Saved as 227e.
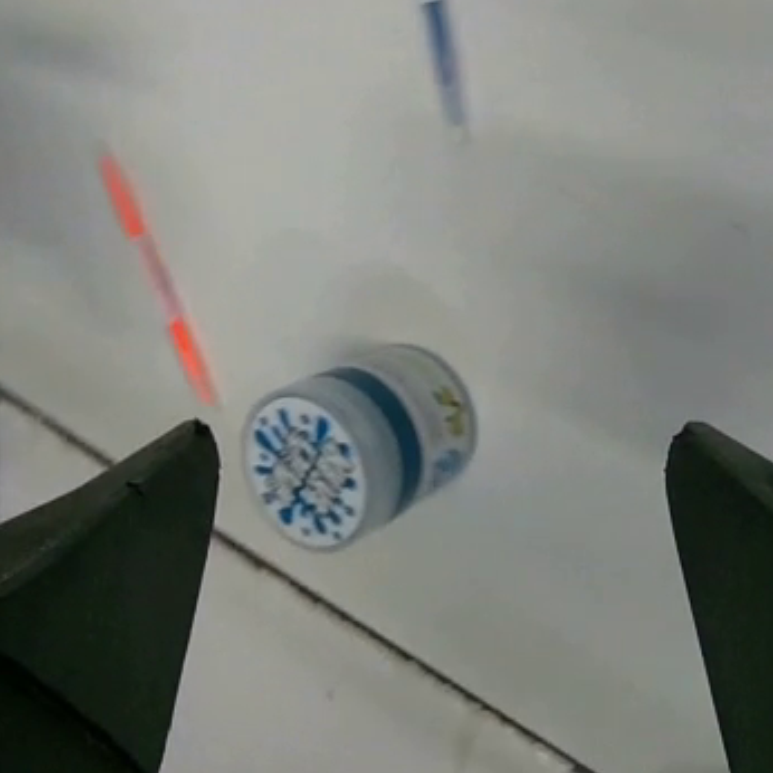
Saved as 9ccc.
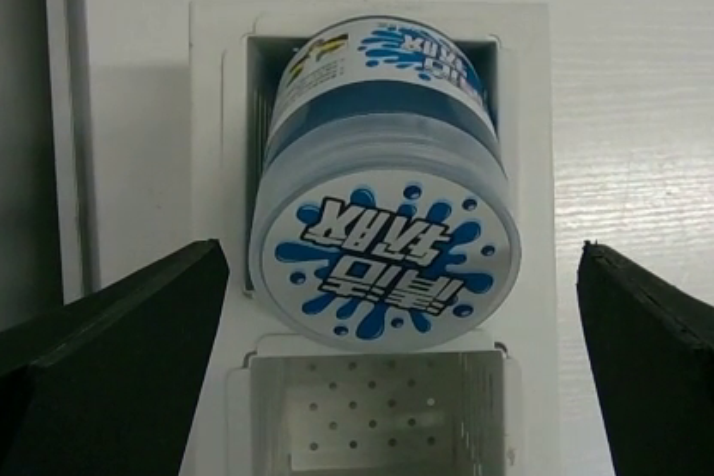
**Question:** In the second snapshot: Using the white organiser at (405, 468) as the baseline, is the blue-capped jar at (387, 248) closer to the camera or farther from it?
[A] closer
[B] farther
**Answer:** A

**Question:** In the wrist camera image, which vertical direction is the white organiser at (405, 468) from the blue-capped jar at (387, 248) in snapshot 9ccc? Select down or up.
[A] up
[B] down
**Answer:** B

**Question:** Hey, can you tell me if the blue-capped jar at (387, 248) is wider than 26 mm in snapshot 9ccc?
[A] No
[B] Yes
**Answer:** B

